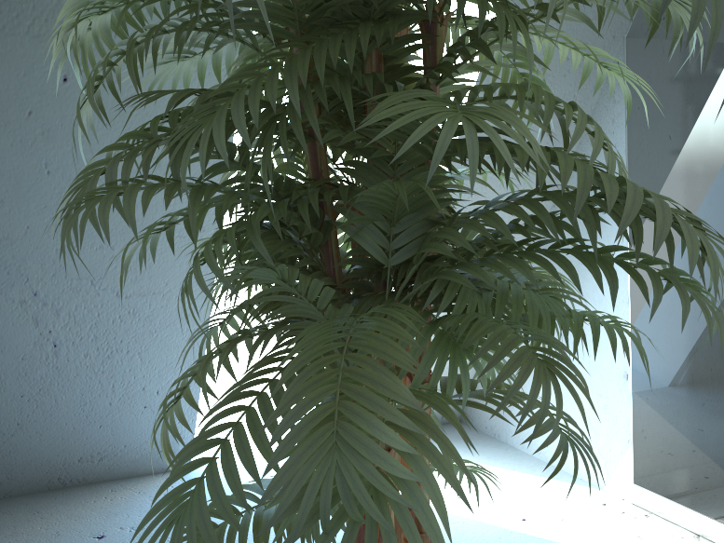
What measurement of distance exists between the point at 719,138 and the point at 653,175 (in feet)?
0.82

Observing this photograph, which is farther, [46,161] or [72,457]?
[72,457]

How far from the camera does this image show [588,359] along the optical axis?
2605 millimetres

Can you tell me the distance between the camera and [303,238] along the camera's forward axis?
110 centimetres

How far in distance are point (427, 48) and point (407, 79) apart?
0.18 feet

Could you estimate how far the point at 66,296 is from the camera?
227cm

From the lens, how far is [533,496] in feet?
8.38

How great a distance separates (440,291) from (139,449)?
208 centimetres

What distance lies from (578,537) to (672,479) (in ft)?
1.04

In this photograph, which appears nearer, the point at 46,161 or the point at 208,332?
the point at 208,332

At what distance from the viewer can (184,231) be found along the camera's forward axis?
7.41 ft

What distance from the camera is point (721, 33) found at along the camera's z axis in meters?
2.02

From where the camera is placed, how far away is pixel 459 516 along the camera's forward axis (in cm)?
243

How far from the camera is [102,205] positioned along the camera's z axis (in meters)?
0.90

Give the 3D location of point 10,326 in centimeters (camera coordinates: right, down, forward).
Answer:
(-96, 15, 227)

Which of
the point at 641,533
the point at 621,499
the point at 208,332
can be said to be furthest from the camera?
the point at 621,499

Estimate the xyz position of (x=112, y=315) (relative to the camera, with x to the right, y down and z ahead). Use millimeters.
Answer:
(-713, 124, 2369)

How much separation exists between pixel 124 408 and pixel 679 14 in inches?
82.1

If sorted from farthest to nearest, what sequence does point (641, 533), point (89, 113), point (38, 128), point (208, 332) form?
point (641, 533), point (38, 128), point (208, 332), point (89, 113)

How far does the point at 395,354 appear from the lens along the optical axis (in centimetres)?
79

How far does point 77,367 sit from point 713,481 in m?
1.80

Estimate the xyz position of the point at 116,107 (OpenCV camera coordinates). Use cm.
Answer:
(-58, -39, 194)

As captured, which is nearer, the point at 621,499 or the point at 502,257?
the point at 502,257
